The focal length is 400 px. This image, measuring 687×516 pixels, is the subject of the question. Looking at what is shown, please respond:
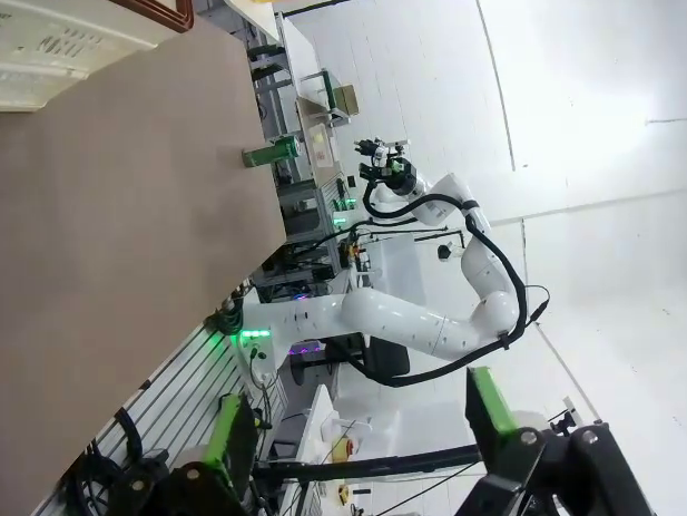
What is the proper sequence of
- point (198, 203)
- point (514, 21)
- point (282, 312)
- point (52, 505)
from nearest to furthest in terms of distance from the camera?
1. point (52, 505)
2. point (198, 203)
3. point (282, 312)
4. point (514, 21)

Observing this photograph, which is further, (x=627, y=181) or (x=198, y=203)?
(x=627, y=181)

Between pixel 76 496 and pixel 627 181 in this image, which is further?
pixel 627 181

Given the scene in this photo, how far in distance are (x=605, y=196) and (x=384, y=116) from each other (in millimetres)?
2890

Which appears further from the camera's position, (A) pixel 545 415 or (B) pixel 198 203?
(A) pixel 545 415

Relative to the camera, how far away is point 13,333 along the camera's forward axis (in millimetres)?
278

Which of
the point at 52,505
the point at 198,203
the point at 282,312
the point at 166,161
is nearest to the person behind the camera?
the point at 52,505

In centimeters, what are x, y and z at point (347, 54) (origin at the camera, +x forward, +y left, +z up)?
(418.0, -4.5, 230.8)

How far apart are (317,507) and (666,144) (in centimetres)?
550.6

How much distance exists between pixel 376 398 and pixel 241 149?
3547 millimetres

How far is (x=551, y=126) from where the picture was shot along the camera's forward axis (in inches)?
161.87

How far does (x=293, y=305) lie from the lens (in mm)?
1050

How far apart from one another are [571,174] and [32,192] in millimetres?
5033

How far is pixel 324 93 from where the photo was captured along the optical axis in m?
3.067

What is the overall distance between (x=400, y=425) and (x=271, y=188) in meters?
0.938

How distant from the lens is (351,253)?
310.6 centimetres

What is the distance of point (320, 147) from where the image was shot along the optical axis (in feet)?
9.086

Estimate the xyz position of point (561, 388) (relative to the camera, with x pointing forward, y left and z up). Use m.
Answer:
(3.381, -2.116, -1.258)

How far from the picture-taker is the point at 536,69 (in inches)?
155.04

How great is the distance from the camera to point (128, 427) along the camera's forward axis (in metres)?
0.556

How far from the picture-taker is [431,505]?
7.897ft

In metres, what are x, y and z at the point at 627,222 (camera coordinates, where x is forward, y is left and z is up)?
(4.247, -3.616, 0.472)

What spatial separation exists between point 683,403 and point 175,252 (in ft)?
12.985
